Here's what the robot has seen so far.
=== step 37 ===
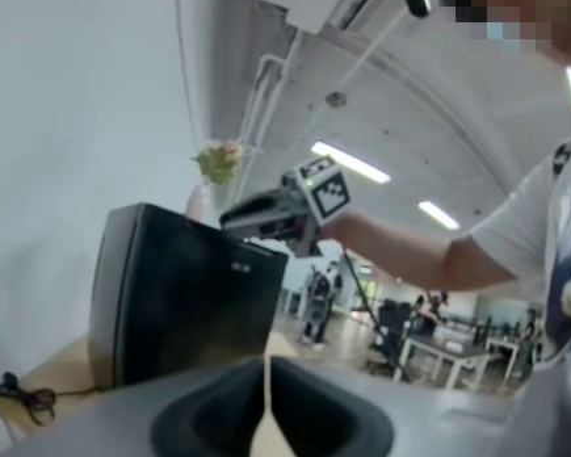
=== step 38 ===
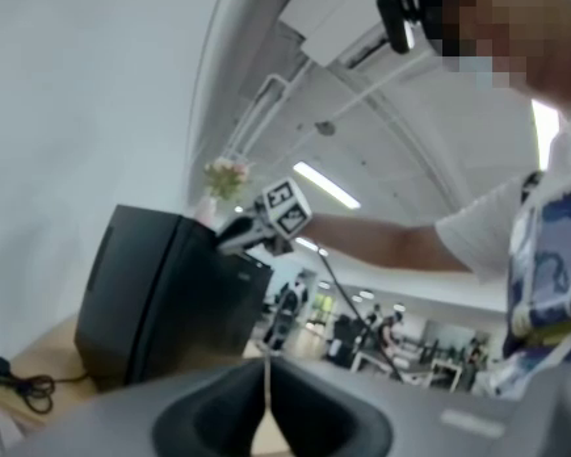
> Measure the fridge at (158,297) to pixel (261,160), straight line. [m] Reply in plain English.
Roughly 4.091 m.
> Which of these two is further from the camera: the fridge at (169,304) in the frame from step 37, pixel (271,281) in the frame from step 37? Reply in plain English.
That's pixel (271,281) in the frame from step 37.
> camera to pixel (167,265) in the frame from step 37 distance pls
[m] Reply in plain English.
About 0.270 m.
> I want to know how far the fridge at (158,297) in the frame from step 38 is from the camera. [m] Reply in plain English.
0.288 m.
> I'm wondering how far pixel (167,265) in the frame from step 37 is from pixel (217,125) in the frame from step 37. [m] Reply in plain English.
I get 2.759 m.
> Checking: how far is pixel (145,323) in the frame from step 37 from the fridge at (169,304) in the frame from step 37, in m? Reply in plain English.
approx 0.051 m
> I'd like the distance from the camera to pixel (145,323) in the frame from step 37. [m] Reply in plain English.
Depth: 0.236 m.
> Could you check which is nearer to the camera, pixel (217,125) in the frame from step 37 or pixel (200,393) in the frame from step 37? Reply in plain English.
I'd say pixel (200,393) in the frame from step 37.
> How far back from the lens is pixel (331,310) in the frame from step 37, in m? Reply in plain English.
That's 3.116 m.
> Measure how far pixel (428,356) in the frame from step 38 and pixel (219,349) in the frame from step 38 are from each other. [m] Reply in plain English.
Roughly 5.408 m.
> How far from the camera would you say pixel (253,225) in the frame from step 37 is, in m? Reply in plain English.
Around 0.278 m.
